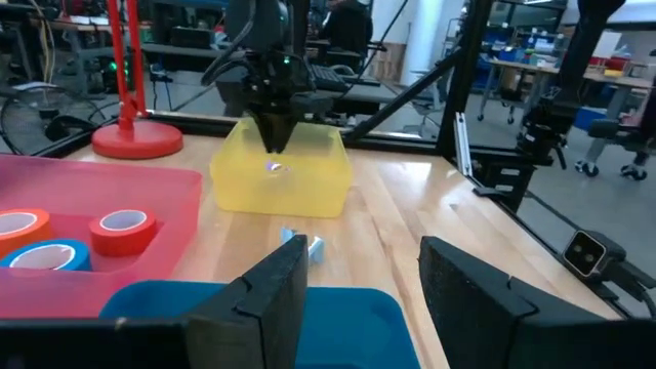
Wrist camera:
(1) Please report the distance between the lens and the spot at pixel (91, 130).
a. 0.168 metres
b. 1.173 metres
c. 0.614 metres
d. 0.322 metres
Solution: c. 0.614 metres
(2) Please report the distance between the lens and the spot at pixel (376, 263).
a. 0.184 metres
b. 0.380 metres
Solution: b. 0.380 metres
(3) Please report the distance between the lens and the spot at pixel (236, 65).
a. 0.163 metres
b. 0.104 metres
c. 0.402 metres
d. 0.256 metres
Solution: c. 0.402 metres
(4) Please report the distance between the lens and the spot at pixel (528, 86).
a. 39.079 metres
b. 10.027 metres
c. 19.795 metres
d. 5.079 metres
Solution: d. 5.079 metres
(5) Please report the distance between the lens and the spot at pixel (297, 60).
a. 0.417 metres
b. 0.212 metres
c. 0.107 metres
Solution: a. 0.417 metres
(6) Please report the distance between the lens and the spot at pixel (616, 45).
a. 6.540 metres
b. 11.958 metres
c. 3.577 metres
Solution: c. 3.577 metres
